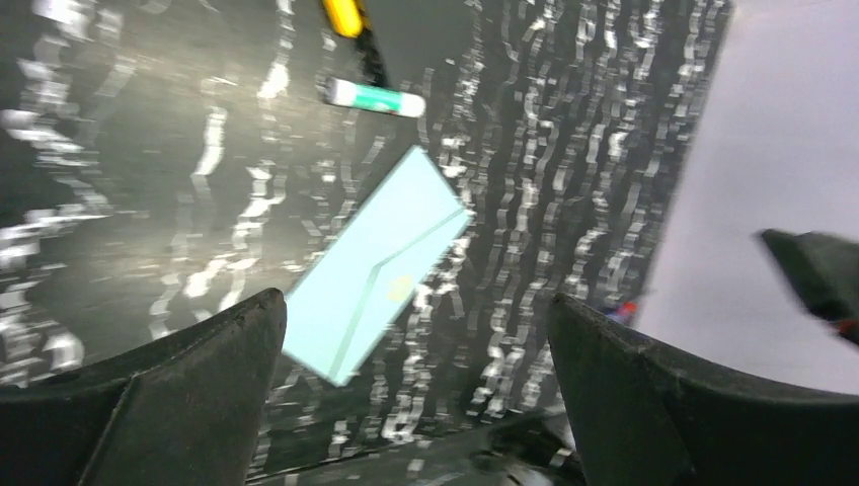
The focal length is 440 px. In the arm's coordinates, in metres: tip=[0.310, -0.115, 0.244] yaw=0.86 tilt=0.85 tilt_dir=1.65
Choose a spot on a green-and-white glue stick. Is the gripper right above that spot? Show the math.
Green-and-white glue stick: at (349, 95)
Going straight down, the gripper lands at: (224, 195)
Offset right in the image ≈ 0.100 m
Offset up in the image ≈ 0.071 m
Image right, in the arm's axes = (cos(yaw), sin(yaw)) = (cos(0.86), sin(0.86)) = (0.652, 0.758)
Image up, in the arm's axes = (-sin(yaw), cos(yaw)) = (-0.758, 0.652)
Move = offset right × image right + offset up × image up = 0.100 × (0.652, 0.758) + 0.071 × (-0.758, 0.652) = (0.011, 0.122) m
New position = tip + move = (0.310, -0.115) + (0.011, 0.122) = (0.321, 0.007) m
Distance to move = √(0.011² + 0.122²) = 0.122 m
Lined up (within 0.02 m)? 0.122 ≥ 0.02, so no
